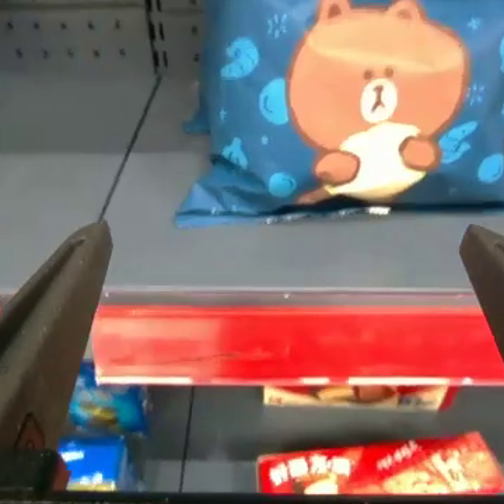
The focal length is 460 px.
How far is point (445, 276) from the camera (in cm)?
24.0
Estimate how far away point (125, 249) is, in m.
0.25
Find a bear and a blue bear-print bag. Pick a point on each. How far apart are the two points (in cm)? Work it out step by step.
Bear: pixel (378, 76), depth ≈ 25.1 cm
Blue bear-print bag: pixel (357, 111), depth ≈ 26.0 cm
Offset in the image plane ≈ 2.0 cm
Depth offset = 26.0 - 25.1 = 0.9 cm
Straight-line distance = √(offset in the image plane² + depth offset²) = √(2.0² + 0.9²) = 2.2 cm
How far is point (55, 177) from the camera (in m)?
0.31
